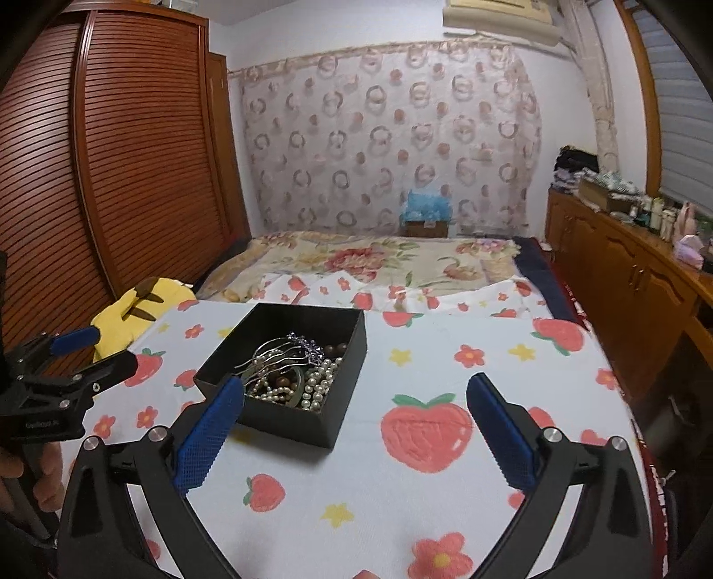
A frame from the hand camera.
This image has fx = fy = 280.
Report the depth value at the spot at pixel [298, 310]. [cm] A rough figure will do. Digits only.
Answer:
29
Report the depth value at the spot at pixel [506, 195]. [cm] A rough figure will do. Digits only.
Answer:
175
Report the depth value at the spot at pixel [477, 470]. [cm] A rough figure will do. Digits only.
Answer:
16
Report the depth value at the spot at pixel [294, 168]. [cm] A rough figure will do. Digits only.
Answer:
203
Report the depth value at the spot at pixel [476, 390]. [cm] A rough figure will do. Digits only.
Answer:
9
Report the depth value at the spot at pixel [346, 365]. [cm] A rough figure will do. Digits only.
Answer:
22
